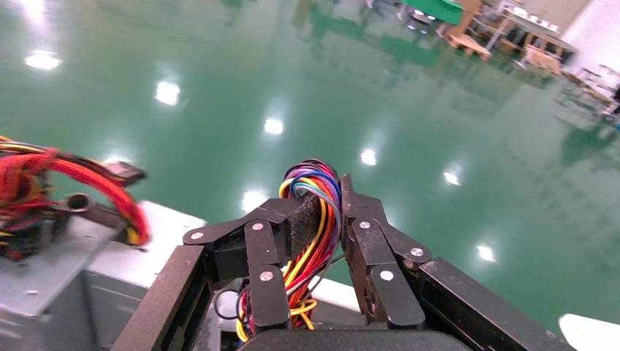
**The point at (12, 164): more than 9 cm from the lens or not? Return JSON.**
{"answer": true}

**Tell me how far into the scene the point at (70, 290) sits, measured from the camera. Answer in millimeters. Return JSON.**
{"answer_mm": 251}

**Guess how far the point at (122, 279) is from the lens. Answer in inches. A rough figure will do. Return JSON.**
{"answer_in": 10}

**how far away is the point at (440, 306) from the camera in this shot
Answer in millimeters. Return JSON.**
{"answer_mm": 90}

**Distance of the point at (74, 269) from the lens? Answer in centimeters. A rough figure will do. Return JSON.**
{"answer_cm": 25}

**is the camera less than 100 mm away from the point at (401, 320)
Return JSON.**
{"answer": true}

